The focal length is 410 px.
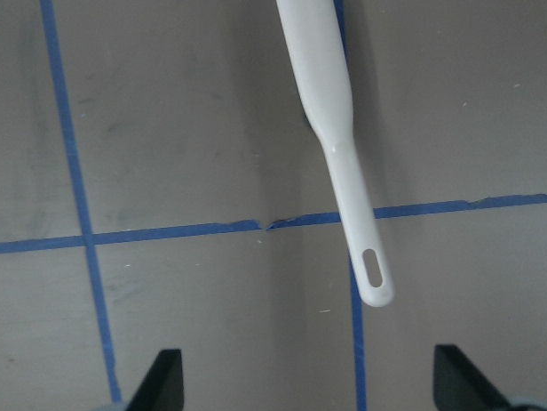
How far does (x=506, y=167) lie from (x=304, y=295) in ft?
0.707

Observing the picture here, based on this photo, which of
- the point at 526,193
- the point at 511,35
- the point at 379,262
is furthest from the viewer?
the point at 526,193

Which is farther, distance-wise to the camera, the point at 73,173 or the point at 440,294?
the point at 440,294

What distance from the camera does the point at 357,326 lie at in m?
0.392

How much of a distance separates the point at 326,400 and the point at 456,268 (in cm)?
18.1

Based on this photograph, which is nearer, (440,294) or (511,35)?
(511,35)

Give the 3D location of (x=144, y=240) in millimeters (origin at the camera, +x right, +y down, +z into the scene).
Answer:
(-116, 31, 370)

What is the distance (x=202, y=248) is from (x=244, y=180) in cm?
7.3

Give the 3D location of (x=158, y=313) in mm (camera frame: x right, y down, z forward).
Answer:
(-107, 100, 383)

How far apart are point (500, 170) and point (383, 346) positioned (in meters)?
0.195

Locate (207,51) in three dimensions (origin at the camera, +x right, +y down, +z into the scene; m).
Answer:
(-0.055, -0.127, 0.341)

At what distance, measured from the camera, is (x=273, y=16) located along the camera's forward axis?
33.8 cm

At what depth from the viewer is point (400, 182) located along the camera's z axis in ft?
1.204

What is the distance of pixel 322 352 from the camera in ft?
1.298

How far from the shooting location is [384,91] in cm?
35.2

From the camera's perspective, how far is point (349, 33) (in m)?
0.342

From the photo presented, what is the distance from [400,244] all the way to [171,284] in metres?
0.213

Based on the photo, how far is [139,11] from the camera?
1.096ft

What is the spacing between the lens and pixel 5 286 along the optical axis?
0.373 metres

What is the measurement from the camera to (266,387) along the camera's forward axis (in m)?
0.401

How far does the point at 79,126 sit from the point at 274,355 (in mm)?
271

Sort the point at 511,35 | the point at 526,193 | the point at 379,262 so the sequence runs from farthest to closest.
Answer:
1. the point at 526,193
2. the point at 511,35
3. the point at 379,262
